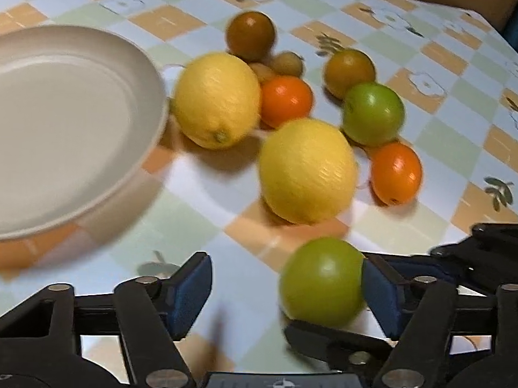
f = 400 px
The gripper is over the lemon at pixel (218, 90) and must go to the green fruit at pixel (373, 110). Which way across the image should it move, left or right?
right
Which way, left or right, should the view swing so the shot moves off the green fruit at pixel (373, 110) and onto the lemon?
left
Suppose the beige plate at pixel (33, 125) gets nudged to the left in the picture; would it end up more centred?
no
